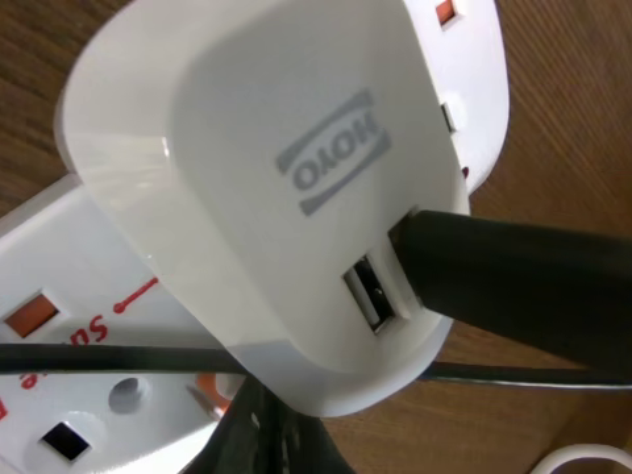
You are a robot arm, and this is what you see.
Prompt: How far back from the lens is the spot at pixel (x=500, y=408)? Measure in centimeters.
Response: 23 cm

Prompt: Which of these is closer to the viewer: the spot at pixel (x=281, y=335) or the spot at pixel (x=11, y=163)?
Response: the spot at pixel (x=281, y=335)

Prompt: If I'm looking through this camera, how far away is the spot at pixel (x=594, y=134)? Measure in centimeters.
Response: 22 cm

Prompt: Please estimate how far the spot at pixel (x=594, y=134) lies from the spot at pixel (x=52, y=304). Measure in centimeters.
Response: 24 cm

